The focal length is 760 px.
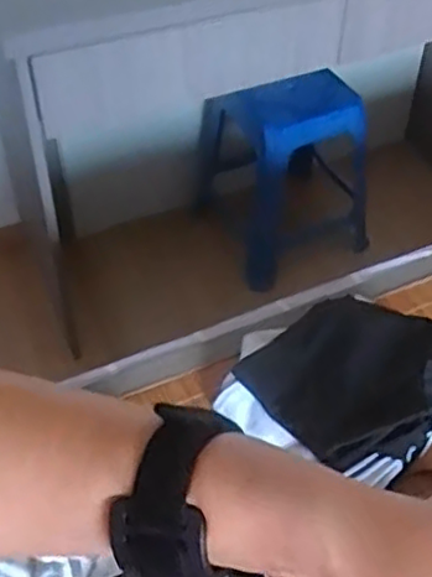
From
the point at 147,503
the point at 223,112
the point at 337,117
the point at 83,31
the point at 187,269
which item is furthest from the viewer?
the point at 187,269

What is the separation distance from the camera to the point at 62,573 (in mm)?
783

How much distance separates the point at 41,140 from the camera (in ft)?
4.34

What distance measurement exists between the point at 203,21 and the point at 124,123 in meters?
0.25

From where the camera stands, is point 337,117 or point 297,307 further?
point 337,117

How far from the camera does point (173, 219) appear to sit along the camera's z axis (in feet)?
6.69

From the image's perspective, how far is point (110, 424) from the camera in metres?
0.28

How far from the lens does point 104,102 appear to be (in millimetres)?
1320

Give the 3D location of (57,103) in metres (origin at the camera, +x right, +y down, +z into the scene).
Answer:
(-0.263, -0.309, 1.274)

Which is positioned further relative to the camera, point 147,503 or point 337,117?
point 337,117

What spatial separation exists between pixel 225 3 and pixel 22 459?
1.10 m

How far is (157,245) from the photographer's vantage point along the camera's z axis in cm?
203.2

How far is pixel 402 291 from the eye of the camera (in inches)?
43.06

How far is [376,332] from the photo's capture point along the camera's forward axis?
964 mm

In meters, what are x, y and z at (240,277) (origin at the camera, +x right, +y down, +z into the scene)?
(0.066, -0.028, 2.008)

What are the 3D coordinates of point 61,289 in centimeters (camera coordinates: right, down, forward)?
(-42.2, 0.0, 212.4)

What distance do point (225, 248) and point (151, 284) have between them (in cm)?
22.9

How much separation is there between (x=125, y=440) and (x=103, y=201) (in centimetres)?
172.9

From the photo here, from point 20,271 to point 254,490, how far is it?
6.368ft

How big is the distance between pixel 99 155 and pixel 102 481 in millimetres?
1253

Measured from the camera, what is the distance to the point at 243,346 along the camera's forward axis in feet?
3.21

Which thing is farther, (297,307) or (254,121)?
(254,121)

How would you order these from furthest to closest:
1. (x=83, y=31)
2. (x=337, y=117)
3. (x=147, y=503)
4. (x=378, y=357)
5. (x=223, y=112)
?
(x=223, y=112)
(x=337, y=117)
(x=83, y=31)
(x=378, y=357)
(x=147, y=503)
